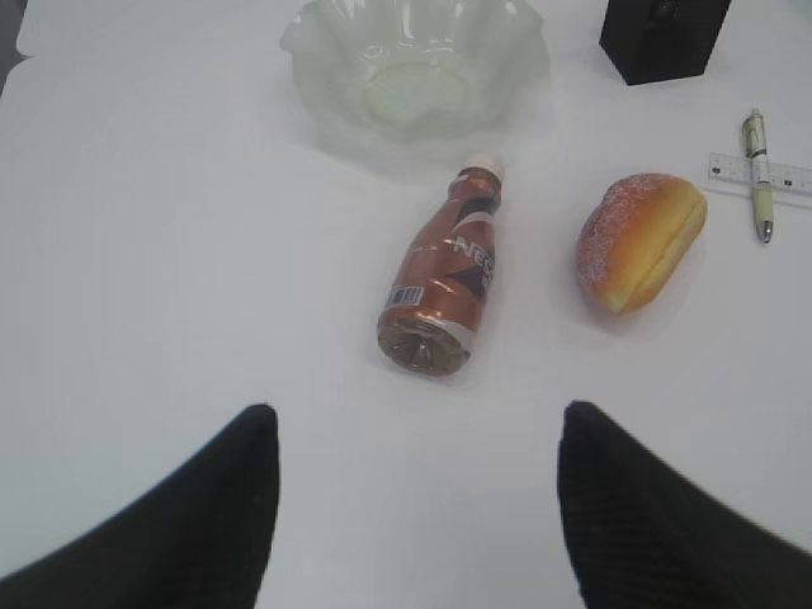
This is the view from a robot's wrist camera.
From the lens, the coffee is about 352 mm away.
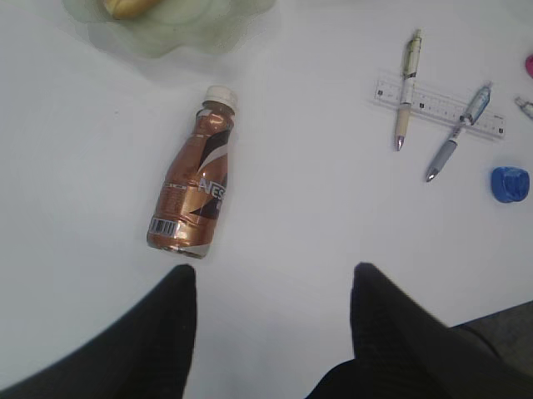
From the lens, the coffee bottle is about 360 mm away.
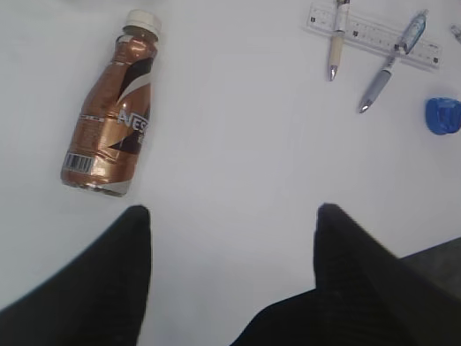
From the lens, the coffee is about 356 mm away.
